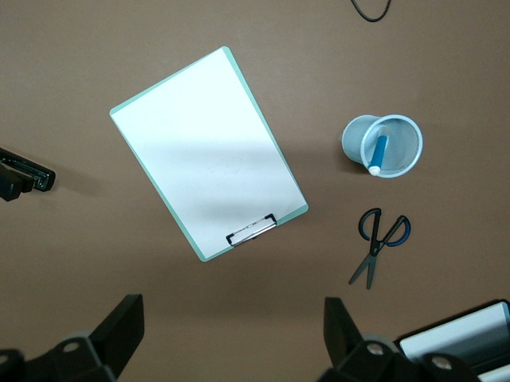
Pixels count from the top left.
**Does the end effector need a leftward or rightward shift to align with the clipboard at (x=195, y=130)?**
Left

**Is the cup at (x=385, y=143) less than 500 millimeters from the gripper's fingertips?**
Yes

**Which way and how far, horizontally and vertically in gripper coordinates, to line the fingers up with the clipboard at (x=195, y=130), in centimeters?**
Left by 8.8 centimeters and up by 12.1 centimeters

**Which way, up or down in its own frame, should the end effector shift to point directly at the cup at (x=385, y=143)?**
Up

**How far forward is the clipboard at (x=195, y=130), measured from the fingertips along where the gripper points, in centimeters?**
36.9 centimeters

